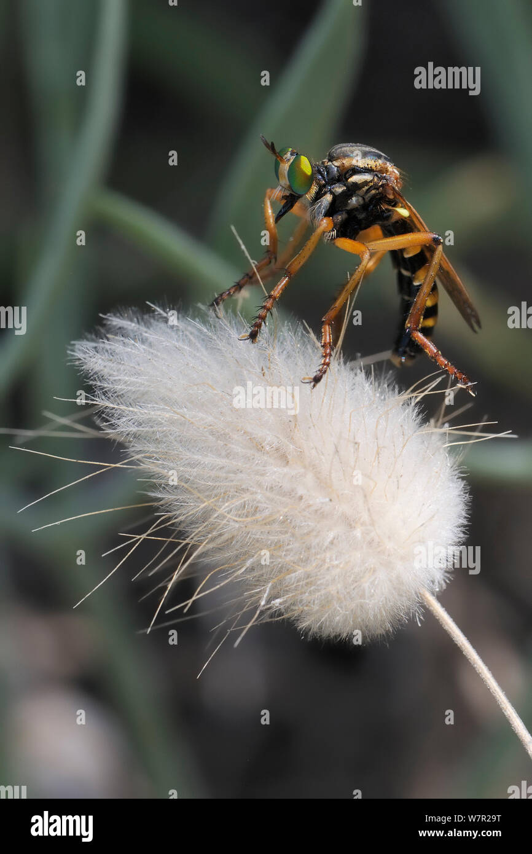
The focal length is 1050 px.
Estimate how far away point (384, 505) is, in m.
0.050
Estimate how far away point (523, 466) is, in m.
0.067
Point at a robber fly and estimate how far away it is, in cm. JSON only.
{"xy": [363, 231], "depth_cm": 5.9}
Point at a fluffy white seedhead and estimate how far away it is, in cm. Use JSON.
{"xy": [281, 468], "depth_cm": 5.1}
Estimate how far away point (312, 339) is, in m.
0.053
